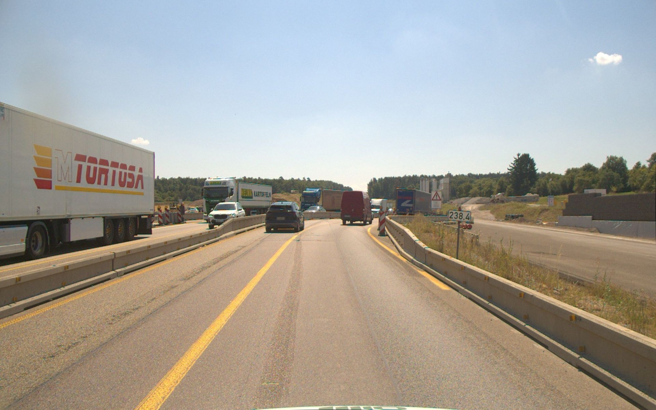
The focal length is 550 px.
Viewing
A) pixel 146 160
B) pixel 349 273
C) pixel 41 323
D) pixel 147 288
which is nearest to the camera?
pixel 41 323

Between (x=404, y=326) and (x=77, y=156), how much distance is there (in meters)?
15.3

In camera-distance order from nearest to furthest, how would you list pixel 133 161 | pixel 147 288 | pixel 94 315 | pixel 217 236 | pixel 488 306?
pixel 94 315 → pixel 488 306 → pixel 147 288 → pixel 217 236 → pixel 133 161

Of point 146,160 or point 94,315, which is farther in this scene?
point 146,160

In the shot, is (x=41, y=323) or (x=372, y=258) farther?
(x=372, y=258)

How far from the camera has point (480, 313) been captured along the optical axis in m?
8.04

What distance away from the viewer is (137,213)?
24.7m

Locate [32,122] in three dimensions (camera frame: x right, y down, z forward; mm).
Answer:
(-8489, -2139, 15560)

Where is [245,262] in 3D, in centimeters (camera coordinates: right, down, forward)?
(-228, 151, 1423)

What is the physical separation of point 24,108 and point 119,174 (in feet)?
24.4

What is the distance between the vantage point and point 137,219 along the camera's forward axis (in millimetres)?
25013

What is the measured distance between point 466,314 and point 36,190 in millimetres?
13238

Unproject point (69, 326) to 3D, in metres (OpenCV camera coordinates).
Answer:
(-3.33, 1.50, 6.96)

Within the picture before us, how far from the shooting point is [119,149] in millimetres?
22588

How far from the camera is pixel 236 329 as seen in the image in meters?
6.60

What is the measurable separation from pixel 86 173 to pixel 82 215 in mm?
1478

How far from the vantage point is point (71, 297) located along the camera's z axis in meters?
9.18

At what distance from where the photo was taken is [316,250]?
18.3 metres

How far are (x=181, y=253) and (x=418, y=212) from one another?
54804 mm

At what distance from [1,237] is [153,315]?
8958 mm

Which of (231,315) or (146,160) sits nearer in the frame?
(231,315)

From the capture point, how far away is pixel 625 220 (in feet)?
217

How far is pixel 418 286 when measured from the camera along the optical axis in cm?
1048
